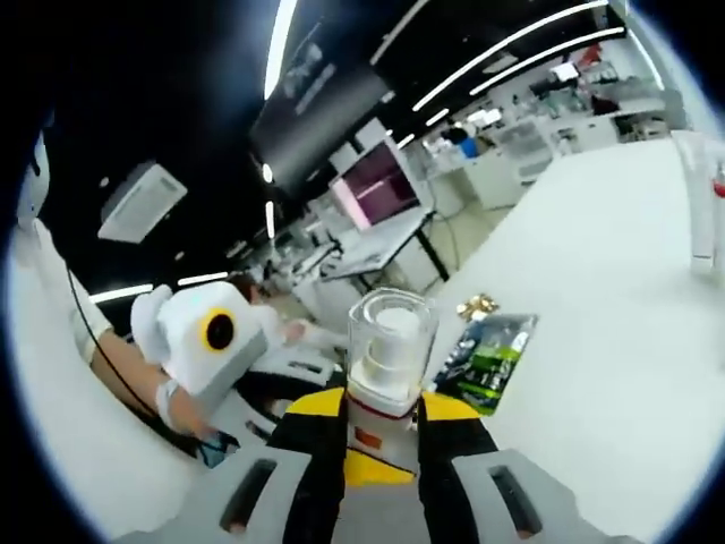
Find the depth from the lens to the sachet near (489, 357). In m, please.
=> 0.284 m.
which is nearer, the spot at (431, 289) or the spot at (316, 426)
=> The spot at (316, 426).
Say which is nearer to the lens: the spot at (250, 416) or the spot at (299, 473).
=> The spot at (299, 473).
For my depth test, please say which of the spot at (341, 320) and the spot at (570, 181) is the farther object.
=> The spot at (341, 320).
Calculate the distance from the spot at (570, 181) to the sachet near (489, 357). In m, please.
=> 0.653 m.
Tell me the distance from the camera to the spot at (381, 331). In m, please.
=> 0.079 m.
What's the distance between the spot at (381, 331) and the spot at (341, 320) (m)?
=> 1.710 m.
